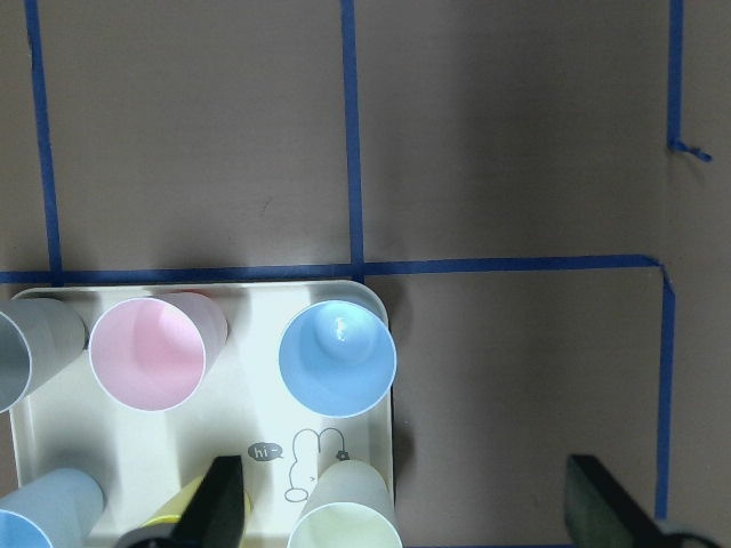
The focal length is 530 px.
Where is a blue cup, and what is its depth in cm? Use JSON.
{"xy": [336, 347], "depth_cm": 41.2}
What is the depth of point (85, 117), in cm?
40.0
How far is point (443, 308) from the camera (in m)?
0.410
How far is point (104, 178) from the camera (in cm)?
40.5
